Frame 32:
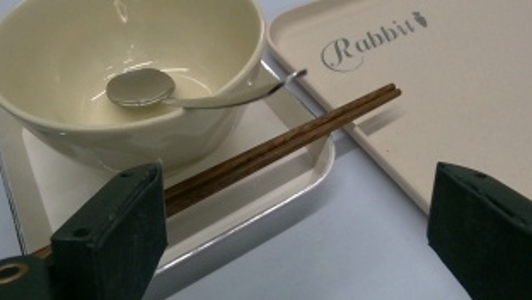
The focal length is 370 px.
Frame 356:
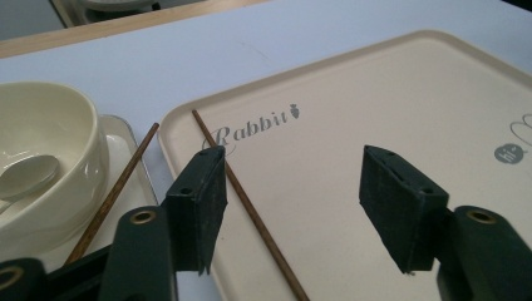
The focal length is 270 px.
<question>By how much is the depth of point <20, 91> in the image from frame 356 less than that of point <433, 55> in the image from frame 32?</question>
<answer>7.9 cm</answer>
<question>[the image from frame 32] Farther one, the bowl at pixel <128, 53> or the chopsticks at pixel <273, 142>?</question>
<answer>the bowl</answer>
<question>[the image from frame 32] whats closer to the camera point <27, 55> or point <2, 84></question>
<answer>point <2, 84></answer>
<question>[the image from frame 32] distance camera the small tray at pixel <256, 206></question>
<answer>about 18.3 cm</answer>
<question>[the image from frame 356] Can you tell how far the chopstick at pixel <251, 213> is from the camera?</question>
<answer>about 19.3 cm</answer>
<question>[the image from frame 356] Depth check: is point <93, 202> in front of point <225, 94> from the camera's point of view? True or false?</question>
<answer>true</answer>
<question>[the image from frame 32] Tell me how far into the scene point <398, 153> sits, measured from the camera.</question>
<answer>about 20.6 cm</answer>
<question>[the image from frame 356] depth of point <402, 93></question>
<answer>about 28.7 cm</answer>
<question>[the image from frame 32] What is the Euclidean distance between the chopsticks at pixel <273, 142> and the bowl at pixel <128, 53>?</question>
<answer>about 10.6 cm</answer>
